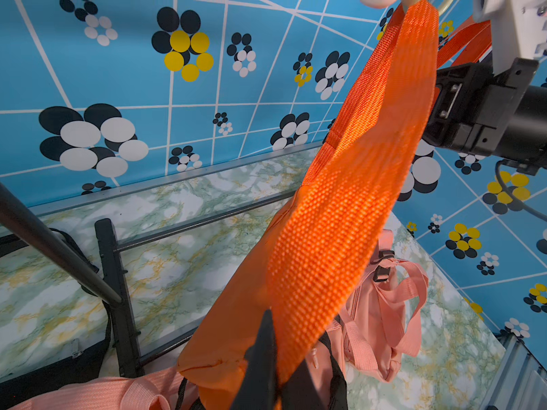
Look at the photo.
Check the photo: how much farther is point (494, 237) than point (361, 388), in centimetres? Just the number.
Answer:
15.3
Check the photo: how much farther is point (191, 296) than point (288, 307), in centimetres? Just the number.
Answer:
36.0
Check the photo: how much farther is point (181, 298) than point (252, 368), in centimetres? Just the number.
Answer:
36.8
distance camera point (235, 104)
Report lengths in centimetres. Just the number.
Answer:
54.0
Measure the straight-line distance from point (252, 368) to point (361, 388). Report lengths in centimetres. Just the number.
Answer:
50.1
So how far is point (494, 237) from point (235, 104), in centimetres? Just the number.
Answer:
73.2
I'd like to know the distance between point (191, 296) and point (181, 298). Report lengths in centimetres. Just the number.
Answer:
1.9
